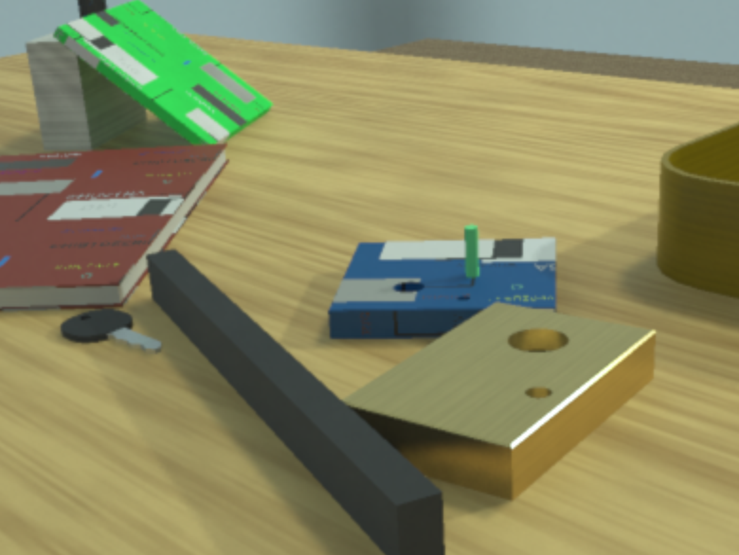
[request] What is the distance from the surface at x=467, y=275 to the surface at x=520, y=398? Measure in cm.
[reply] 11.0 centimeters
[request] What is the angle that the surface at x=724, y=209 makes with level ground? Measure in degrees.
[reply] 90°
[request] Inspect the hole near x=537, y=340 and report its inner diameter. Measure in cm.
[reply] 1.8 centimeters
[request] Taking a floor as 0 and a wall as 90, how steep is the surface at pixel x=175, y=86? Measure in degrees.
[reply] 39°
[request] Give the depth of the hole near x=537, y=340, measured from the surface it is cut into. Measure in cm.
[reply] 0.7 centimeters
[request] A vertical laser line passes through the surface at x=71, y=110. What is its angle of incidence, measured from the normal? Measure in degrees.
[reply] 90°
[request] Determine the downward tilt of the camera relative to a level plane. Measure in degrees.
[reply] 20°
